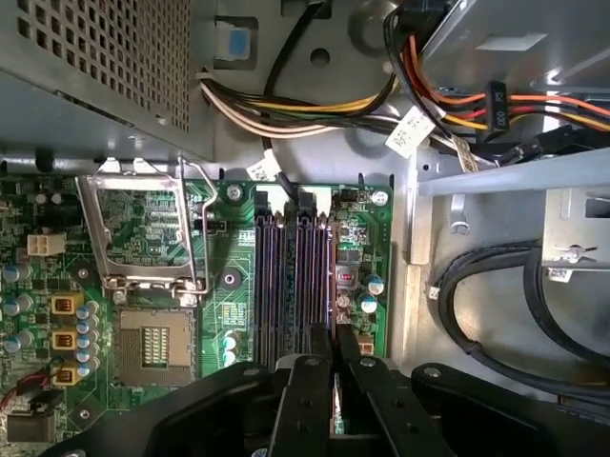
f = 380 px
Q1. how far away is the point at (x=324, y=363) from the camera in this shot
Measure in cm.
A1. 12.1

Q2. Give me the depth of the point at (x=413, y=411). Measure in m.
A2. 0.086

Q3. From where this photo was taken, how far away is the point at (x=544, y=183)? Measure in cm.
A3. 8.7

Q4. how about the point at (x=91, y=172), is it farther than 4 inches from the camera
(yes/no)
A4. Yes.

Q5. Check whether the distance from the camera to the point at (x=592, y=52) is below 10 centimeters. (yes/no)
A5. No.

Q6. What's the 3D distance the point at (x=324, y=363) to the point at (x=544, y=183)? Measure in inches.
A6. 3.2

